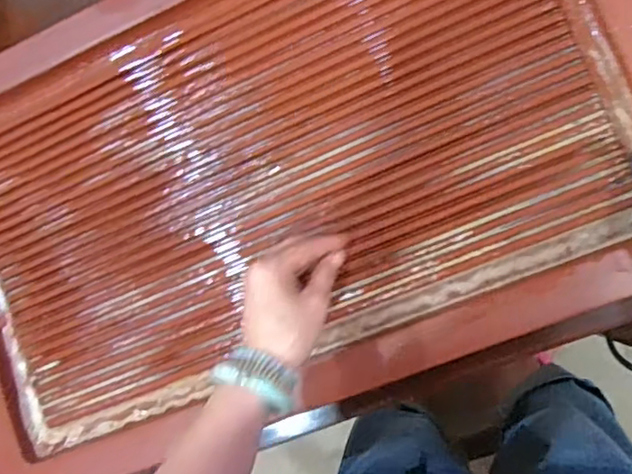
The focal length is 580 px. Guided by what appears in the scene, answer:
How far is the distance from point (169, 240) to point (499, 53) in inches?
14.95

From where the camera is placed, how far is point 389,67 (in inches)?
21.63

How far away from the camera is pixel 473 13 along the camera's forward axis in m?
0.528

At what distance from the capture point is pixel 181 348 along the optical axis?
0.610m

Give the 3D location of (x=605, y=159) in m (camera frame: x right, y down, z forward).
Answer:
(0.263, -0.071, 0.494)

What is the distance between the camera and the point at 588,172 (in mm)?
502

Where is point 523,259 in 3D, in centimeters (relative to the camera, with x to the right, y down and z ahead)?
(19.3, 2.0, 52.0)

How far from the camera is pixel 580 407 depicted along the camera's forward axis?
0.768m

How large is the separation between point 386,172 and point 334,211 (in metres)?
0.063

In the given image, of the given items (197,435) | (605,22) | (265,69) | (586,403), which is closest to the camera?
(197,435)

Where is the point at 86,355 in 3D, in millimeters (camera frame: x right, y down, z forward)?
(-235, 121, 641)

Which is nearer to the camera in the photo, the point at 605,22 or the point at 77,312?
the point at 605,22

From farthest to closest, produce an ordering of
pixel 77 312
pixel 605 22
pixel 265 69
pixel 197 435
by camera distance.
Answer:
pixel 77 312 → pixel 265 69 → pixel 605 22 → pixel 197 435

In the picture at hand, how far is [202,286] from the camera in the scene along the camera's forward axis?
60.3cm

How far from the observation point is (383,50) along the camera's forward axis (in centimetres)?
54.8

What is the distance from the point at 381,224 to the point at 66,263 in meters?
0.341

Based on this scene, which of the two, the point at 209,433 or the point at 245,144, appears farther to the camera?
the point at 245,144

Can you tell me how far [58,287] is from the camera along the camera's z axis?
2.143ft

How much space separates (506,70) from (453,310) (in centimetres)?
23.1

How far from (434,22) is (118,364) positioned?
471 mm

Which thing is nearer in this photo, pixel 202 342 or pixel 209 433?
pixel 209 433

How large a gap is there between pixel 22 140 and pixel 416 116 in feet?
1.393

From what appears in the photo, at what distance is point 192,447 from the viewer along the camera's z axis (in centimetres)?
39.1
